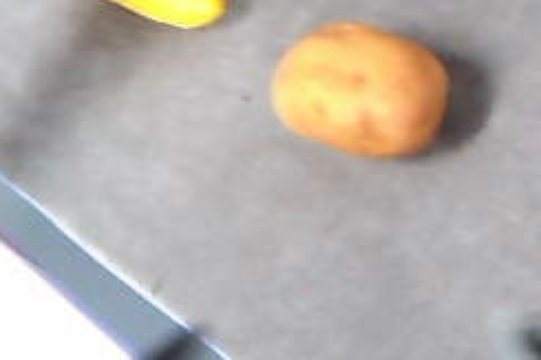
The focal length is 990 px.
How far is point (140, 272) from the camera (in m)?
0.53
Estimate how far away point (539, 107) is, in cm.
47.5
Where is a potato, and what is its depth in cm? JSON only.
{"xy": [358, 89], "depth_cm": 45.7}
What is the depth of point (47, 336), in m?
0.55
